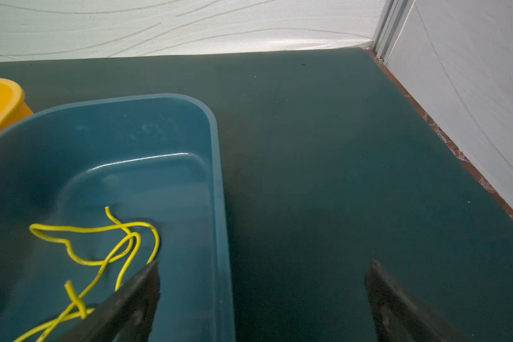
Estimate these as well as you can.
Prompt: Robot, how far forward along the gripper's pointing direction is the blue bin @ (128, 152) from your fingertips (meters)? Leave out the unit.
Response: 0.127

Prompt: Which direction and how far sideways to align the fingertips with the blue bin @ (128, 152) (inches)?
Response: left 5.3

